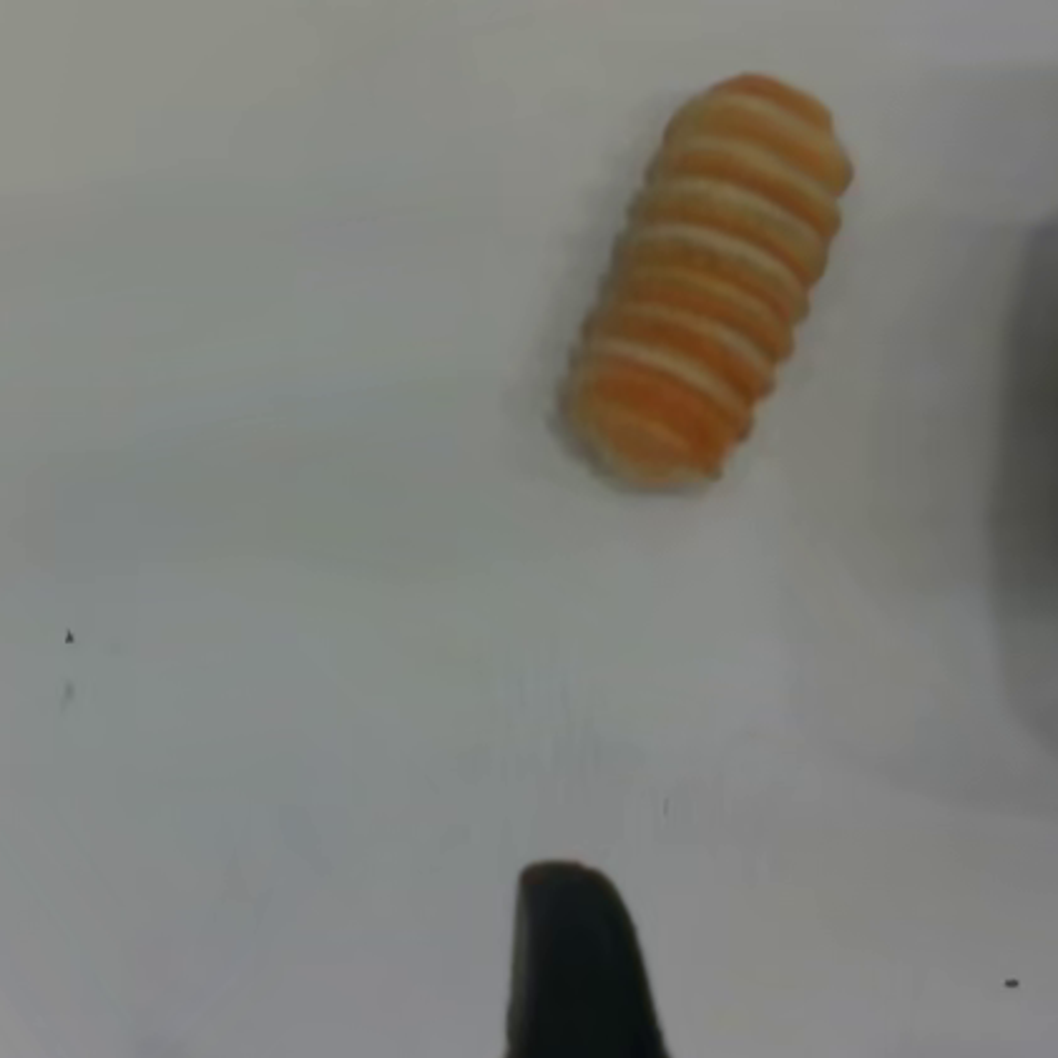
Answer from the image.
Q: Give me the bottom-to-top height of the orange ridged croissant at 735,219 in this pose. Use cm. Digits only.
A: 4.0
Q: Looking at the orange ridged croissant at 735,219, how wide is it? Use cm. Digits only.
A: 6.1
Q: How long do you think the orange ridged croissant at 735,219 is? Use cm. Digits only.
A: 14.3
